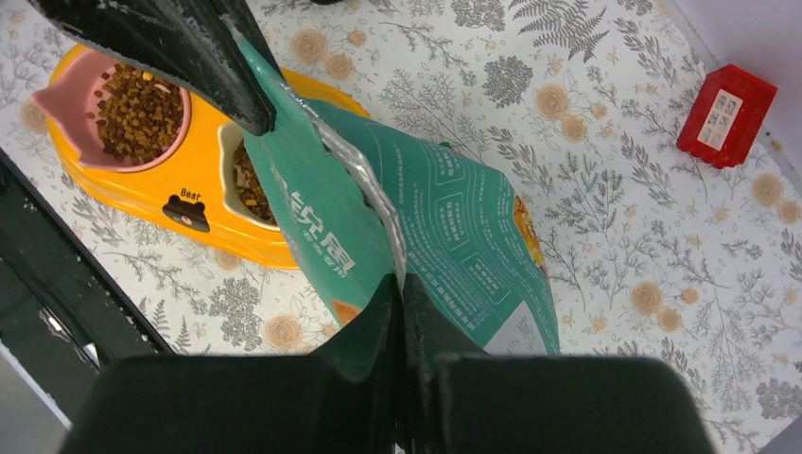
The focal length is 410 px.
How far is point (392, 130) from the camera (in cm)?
20.6
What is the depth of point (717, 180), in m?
0.496
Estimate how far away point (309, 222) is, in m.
0.173
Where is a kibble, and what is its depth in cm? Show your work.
Position in the image: (246, 182)
Edge pixels: (234, 152), (262, 219)
Apparent size = √((262 − 234)² + (219 − 152)²) = 73 px
Actual size ≈ 7.5 cm
Depth = focal length × actual size / apparent size = 410 × 7.5 / 73 = 42.1 cm
